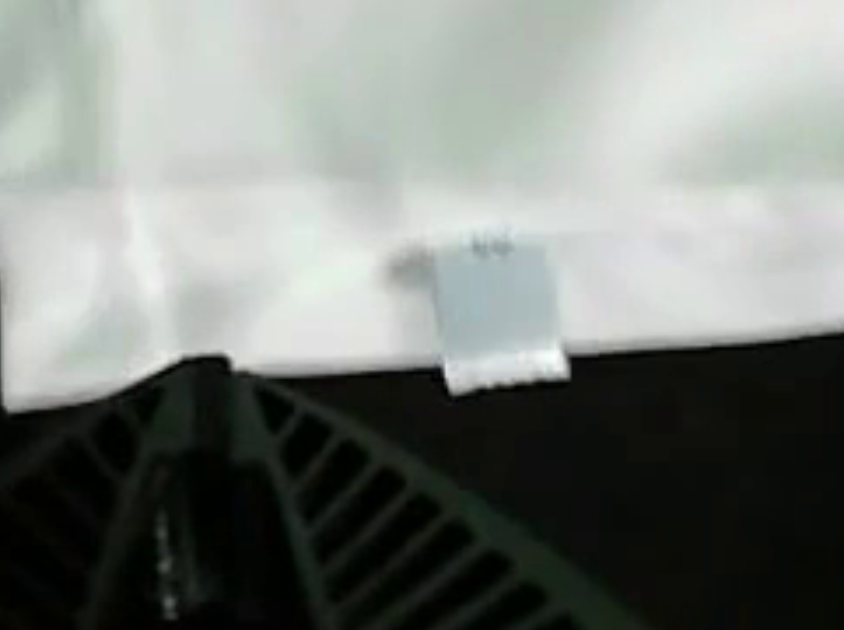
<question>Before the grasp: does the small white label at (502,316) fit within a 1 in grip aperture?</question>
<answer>Yep</answer>
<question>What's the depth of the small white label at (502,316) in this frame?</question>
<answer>7.1 in</answer>
